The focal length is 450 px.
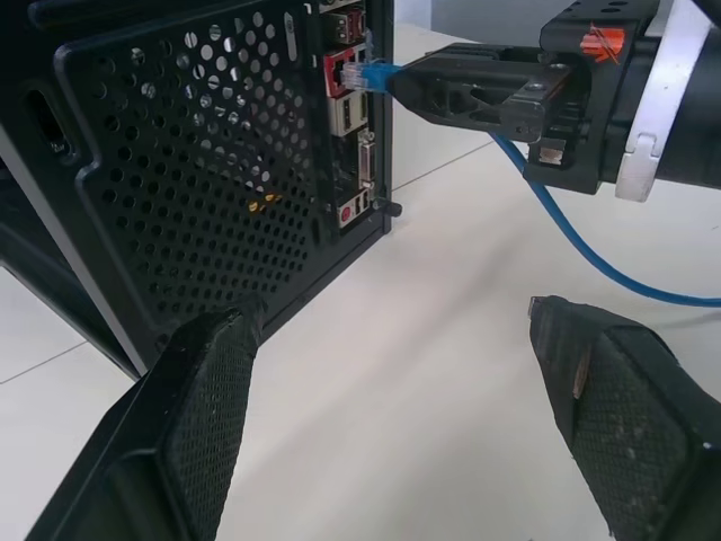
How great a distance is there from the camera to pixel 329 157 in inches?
9.27

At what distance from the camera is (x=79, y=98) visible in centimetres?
13.0

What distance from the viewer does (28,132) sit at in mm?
122

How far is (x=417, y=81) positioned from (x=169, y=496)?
0.175 metres

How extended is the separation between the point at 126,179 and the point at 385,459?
0.507ft

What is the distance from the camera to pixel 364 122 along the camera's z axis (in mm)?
249

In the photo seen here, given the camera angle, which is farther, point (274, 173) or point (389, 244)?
point (389, 244)

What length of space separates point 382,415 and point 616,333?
0.515 feet

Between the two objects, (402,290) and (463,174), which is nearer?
(402,290)

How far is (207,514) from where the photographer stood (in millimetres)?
69

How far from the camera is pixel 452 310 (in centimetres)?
26.3

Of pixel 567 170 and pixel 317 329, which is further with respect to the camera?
pixel 317 329

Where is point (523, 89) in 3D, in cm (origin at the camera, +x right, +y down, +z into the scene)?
(4.9, -5.6, 13.3)

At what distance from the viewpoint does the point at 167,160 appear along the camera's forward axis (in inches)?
6.32

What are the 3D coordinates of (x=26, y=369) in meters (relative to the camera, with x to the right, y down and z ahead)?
(-0.185, 0.053, 0.241)

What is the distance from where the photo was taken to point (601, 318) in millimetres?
78

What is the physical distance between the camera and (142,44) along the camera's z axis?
139 millimetres

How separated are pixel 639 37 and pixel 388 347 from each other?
0.174m

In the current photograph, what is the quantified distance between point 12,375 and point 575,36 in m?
0.305

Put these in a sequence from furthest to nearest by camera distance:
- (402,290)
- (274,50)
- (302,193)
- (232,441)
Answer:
(402,290) > (302,193) > (274,50) > (232,441)

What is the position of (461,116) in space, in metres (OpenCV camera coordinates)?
(0.039, -0.062, 0.174)

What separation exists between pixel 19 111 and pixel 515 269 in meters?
0.257

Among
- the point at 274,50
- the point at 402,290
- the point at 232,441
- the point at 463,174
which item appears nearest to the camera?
the point at 232,441
